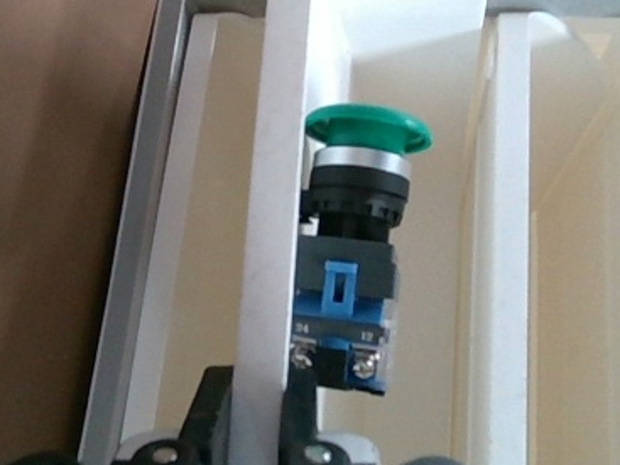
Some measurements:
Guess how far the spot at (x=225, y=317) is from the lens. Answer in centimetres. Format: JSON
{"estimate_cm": 27.0}
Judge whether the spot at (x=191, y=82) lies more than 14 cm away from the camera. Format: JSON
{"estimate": true}
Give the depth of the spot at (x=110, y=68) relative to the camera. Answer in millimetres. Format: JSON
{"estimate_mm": 249}
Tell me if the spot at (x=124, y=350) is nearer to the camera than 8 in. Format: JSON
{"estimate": false}
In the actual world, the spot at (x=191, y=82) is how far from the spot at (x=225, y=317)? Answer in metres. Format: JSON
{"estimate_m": 0.101}
